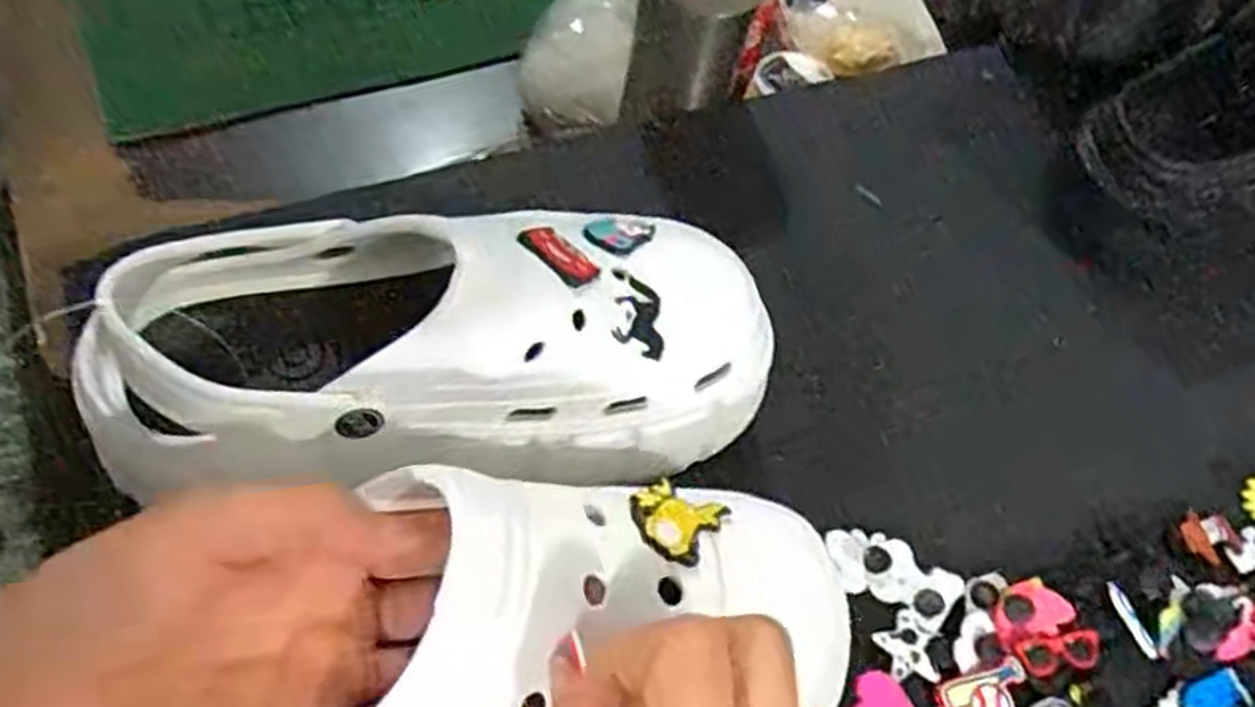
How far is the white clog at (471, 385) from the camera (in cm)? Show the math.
Edges: (69, 367), (773, 337)
Real span ≈ 25.6 cm
Apparent span = √((773 - 69)² + (367 - 337)²) = 705 px
Focal length ≈ 960 px
Depth = focal length × real span / apparent span = 960 × 25.6 / 705 = 34.9 cm
